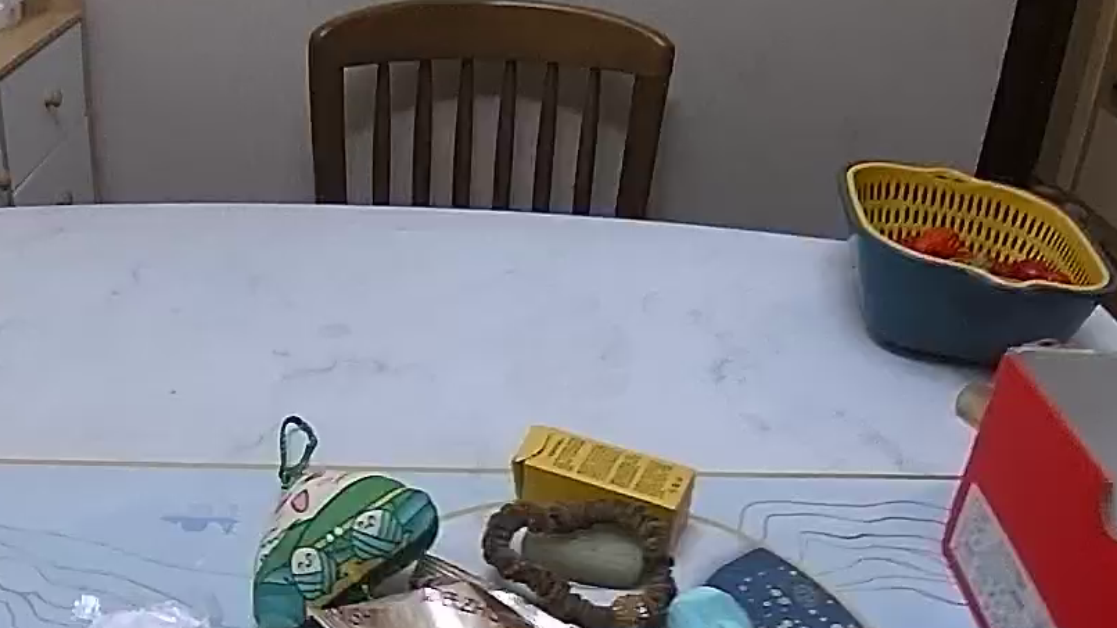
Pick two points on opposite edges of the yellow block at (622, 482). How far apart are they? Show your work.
Actual size ~ 7.8 cm
Opposite edges: (514, 458), (689, 498)
Size in pixels = sqrt((689 - 514)**2 + (498 - 458)**2) = 180 px
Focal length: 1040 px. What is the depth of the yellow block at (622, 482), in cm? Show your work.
Distance from the camera = focal length * actual size / size in pixels = 1040 * 7.8 / 180 = 45.1 cm
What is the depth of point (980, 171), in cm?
322.0
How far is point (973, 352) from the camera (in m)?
0.62
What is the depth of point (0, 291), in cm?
57.5
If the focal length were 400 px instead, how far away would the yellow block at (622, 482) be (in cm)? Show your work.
Distance from the camera = focal length * actual size / size in pixels = 400 * 7.8 / 180 = 17.3 cm
